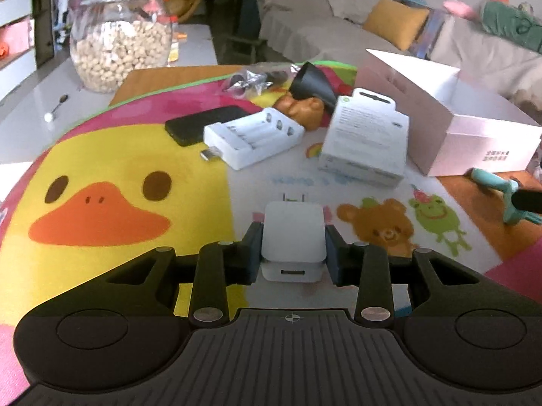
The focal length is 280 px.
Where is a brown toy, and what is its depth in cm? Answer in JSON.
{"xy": [303, 108], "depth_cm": 27.0}
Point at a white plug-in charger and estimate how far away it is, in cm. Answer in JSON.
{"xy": [292, 239], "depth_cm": 12.9}
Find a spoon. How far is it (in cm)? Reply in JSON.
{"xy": [57, 106], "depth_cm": 49.0}
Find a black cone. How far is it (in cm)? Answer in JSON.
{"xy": [313, 86], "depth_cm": 30.5}
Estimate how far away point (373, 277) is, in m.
0.077
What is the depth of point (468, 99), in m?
0.399
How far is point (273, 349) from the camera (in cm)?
4.9
